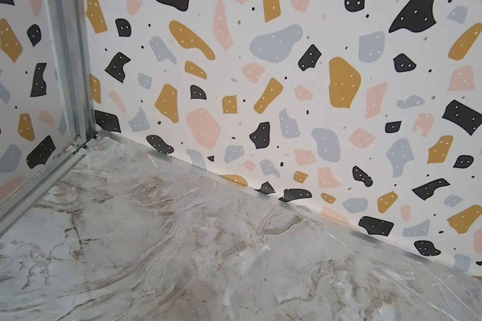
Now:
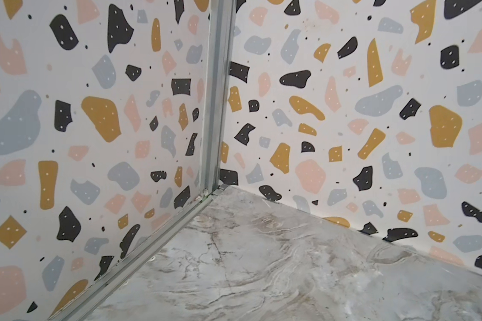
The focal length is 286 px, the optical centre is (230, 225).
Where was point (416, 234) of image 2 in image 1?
[310, 195]
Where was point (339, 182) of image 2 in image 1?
[235, 137]
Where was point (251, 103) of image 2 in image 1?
[119, 23]
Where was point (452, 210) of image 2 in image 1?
[344, 173]
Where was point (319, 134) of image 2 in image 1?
[209, 78]
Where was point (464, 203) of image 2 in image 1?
[355, 168]
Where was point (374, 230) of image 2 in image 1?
[271, 190]
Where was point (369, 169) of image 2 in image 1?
[266, 125]
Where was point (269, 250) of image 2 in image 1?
[147, 230]
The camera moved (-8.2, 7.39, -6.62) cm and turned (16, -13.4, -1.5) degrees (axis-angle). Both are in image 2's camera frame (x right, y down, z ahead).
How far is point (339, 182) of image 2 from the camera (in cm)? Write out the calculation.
Match in image 1: (235, 137)
Lens distortion: small, but non-square pixels can throw off triangulation
Depth ≈ 52.4 cm
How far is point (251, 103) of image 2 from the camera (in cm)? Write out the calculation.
Match in image 1: (119, 23)
Lens distortion: small, but non-square pixels can throw off triangulation
Depth ≈ 52.6 cm
